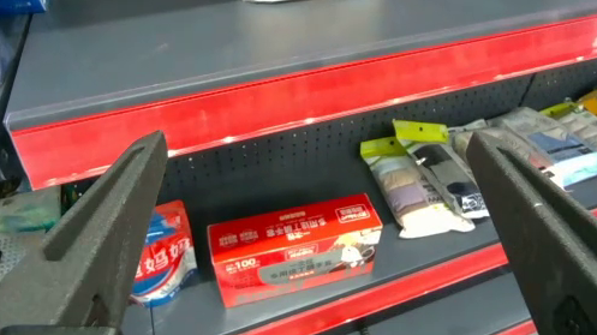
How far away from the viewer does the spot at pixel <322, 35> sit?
31.9 cm
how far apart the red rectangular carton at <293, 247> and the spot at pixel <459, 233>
32.0 cm
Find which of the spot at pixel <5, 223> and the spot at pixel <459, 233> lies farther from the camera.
The spot at pixel <459, 233>
